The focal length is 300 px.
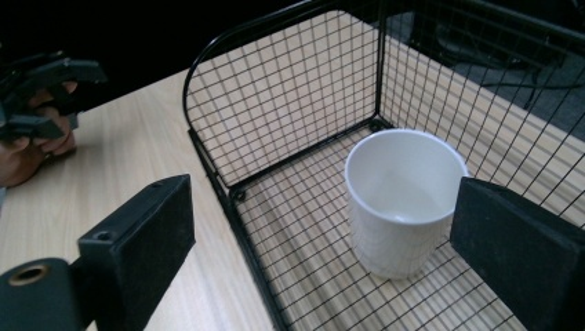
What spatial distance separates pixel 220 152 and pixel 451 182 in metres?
0.273

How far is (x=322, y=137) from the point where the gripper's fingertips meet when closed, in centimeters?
26.0

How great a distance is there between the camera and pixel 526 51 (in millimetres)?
1306

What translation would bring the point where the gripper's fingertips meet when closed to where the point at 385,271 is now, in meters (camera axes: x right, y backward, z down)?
(0.062, -0.113, 0.073)

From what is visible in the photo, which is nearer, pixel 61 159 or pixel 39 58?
pixel 39 58

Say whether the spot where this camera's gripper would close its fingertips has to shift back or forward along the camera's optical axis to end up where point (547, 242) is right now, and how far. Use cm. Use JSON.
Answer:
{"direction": "back", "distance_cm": 5.1}

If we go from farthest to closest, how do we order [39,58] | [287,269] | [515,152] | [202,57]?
[39,58] > [515,152] > [287,269] > [202,57]

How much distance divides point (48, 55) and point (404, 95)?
17.51 inches

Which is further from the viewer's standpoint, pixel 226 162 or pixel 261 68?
pixel 261 68

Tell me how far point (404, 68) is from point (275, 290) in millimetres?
344

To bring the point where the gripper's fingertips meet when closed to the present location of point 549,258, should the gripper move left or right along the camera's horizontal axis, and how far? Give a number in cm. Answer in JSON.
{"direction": "right", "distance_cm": 4.4}

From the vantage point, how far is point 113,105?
49.3 cm

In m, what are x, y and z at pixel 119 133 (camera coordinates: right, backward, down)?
(-0.255, -0.441, -0.048)

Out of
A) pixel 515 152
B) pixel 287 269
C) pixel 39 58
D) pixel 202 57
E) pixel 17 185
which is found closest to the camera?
pixel 202 57

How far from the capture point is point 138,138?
0.426 metres

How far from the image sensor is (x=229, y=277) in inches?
10.79

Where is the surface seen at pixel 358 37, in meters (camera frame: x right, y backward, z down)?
(0.110, -0.497, -0.212)

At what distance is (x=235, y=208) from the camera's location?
314 mm

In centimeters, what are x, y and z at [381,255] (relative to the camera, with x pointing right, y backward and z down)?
(6.1, -20.5, 6.2)

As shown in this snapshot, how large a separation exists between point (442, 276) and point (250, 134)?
0.267 m

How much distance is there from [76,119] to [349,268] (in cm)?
48.1

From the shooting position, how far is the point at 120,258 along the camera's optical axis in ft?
0.182

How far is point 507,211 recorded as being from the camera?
0.234ft

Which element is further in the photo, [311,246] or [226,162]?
[226,162]

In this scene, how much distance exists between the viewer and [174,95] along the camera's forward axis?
18.98 inches

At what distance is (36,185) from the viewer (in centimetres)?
39.6

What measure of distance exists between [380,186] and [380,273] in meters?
0.068
